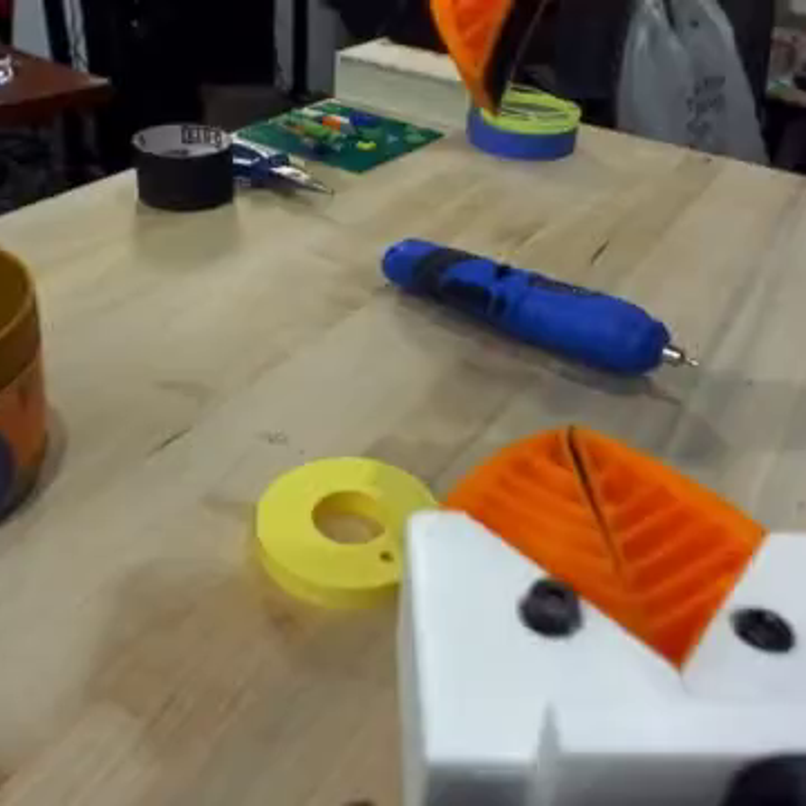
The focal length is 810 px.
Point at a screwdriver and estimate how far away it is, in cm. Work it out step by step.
Pixel: (531, 303)
Edge pixels: (380, 264), (684, 357)
Size in pixels = √((684 − 380)² + (357 − 264)²) = 318 px
Actual size ≈ 22.1 cm
Distance from the camera = focal length × actual size / size in pixels = 810 × 22.1 / 318 = 56.3 cm
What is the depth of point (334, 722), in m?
0.32
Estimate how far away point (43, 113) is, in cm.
137.4
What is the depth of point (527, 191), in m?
0.79
